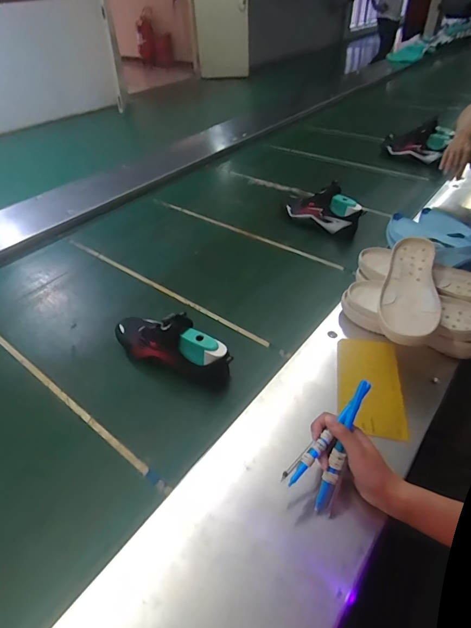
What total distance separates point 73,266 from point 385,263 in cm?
73.7

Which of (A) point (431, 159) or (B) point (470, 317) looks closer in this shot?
(B) point (470, 317)

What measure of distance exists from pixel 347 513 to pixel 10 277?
2.931 feet

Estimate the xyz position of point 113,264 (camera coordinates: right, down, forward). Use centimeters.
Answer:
(-30.8, -12.4, 93.8)

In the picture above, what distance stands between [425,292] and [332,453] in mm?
347

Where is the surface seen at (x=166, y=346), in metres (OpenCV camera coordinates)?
(-0.118, 0.056, 0.636)

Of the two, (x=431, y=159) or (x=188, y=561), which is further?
(x=431, y=159)

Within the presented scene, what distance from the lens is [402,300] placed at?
64.0 cm

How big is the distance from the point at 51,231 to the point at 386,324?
0.930m

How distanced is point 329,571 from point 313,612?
45 millimetres

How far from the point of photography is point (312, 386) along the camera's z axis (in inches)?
23.81

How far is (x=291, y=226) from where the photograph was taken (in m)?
1.037

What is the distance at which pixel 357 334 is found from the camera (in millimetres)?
697

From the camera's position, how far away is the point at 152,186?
3.769 ft

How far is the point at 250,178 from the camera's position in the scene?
49.65 inches

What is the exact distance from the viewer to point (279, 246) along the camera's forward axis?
960 mm

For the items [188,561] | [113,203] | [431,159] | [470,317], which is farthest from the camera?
[431,159]

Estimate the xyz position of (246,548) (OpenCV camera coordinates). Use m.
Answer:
(0.013, 0.278, 0.442)

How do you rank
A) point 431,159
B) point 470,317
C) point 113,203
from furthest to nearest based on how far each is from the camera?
point 431,159, point 113,203, point 470,317

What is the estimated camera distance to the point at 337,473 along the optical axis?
0.457 metres

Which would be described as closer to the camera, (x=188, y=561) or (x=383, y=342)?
(x=188, y=561)

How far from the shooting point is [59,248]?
3.324 ft

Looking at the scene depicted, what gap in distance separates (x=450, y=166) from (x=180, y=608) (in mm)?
1082
